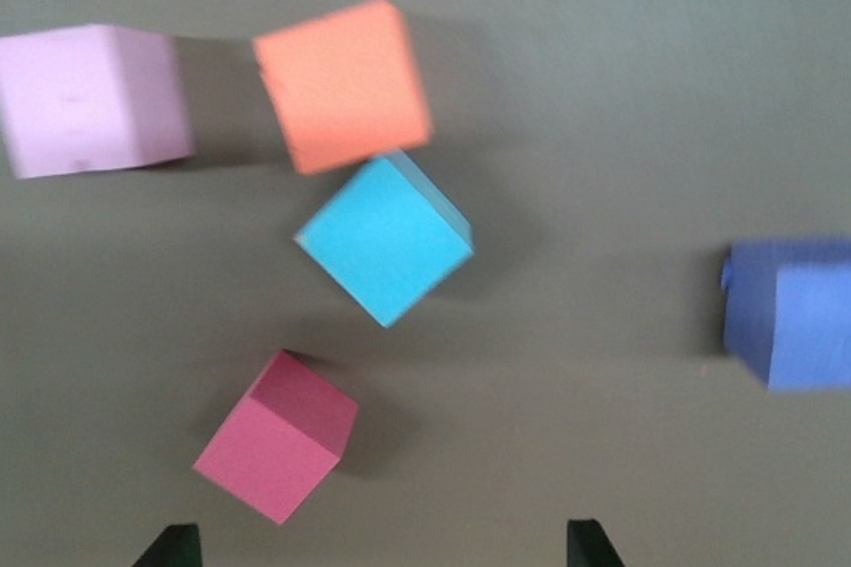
Q: After a horizontal flip of the picture, would the reddish-pink cube seen at (282, 438) sit further to the left or right than the purple block seen at (87, 96)?
A: left
Q: Would the reddish-pink cube seen at (282, 438) mostly fit inside a crop of the image's right half?
A: no
Q: Of the two ends of the x-interval covering the light blue cube seen at (388, 236) and the purple block seen at (87, 96), which, left or right, is set by the light blue cube seen at (388, 236)?
A: right
Q: Starting a slow upward pan at the bottom of the picture, which would a viewer see before the other: the light blue cube seen at (388, 236) or the purple block seen at (87, 96)?
A: the light blue cube
